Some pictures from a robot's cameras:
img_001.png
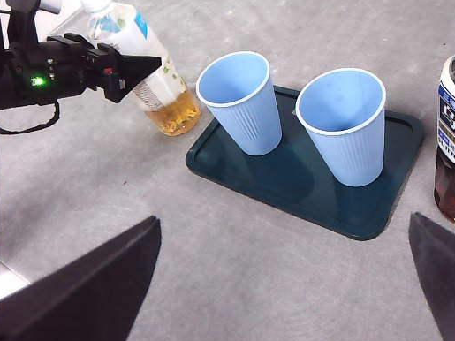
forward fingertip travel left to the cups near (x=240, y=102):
28.7 centimeters.
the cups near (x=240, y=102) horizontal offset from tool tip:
4.5 centimeters left.
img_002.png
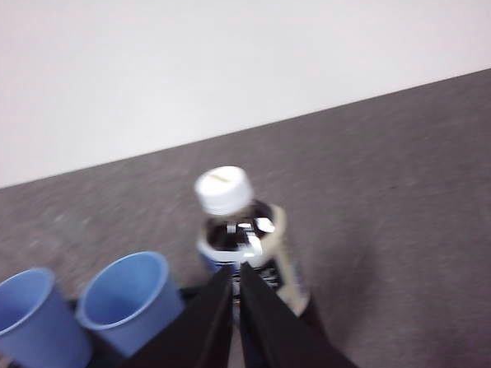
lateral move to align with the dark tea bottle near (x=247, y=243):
0.8 centimeters right.
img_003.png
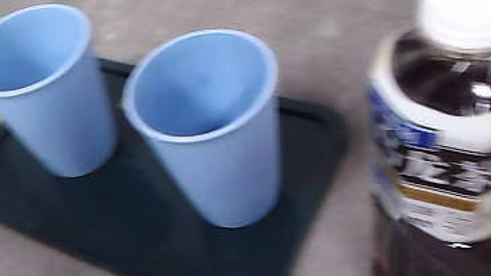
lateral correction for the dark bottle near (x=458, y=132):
9.7 centimeters right.
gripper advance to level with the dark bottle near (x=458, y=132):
8.6 centimeters.
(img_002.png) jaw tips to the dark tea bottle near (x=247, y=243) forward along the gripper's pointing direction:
9.5 centimeters.
